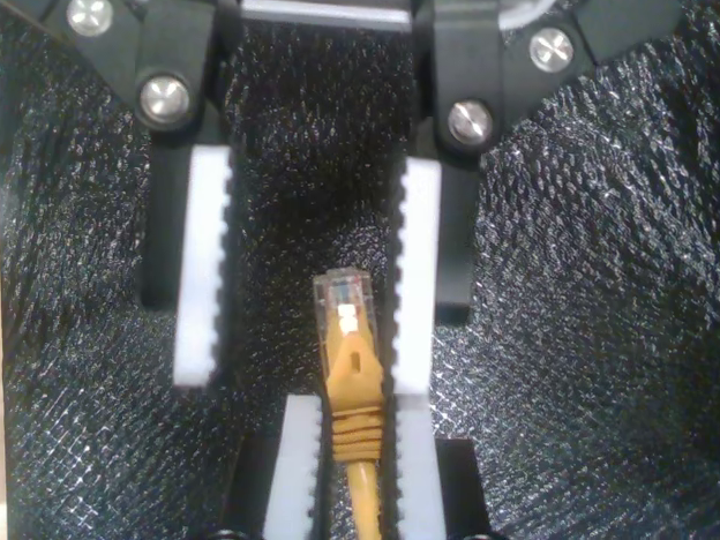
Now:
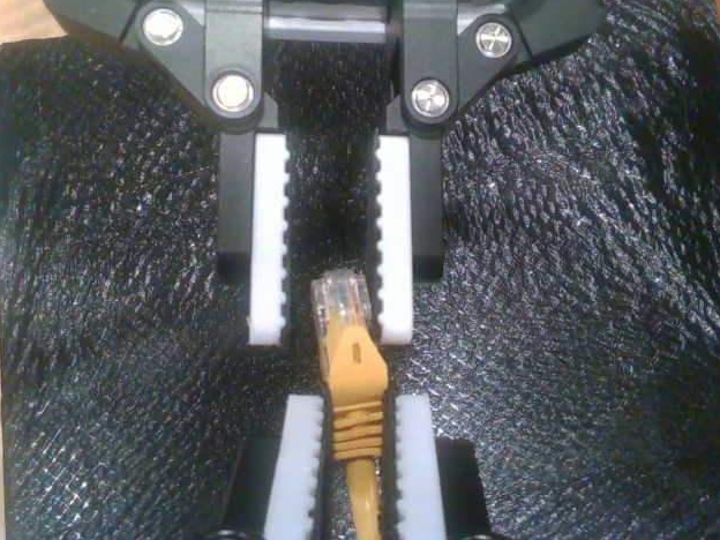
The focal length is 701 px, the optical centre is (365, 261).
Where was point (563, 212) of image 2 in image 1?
[591, 184]
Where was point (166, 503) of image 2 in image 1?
[171, 470]
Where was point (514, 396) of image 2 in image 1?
[530, 372]
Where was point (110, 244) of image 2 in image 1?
[116, 202]
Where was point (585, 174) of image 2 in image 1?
[616, 144]
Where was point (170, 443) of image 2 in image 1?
[176, 409]
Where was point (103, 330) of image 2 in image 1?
[108, 292]
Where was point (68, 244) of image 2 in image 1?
[73, 201]
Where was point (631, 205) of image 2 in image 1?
[662, 178]
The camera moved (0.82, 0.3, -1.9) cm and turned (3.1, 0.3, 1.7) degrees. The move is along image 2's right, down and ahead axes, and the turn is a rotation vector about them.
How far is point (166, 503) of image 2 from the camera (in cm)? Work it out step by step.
Match in image 1: (171, 470)
Lens distortion: small
With the camera's turn undone = (171, 470) rotated by (-3.1, -0.3, -1.7) degrees = (170, 518)
Shift in y = 518 - 503 = 15 px
Pixels from centre = 518 - 261 = 257 px
Depth = (focal length * move down - pixels from centre * move ahead) / shift = (701 * 0.3 - 257 * (-1.9)) / 15 = (210.3 - (-488.3)) / 15 = 698.6 / 15 = 46.6 cm
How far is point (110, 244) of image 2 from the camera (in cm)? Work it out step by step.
Match in image 1: (116, 202)
Lens distortion: small
With the camera's turn undone = (116, 202) rotated by (-3.1, -0.3, -1.7) degrees = (111, 247)
Shift in y = 247 - 244 = 3 px, too small to triangulate
Depth by eye ~ 50.4 cm
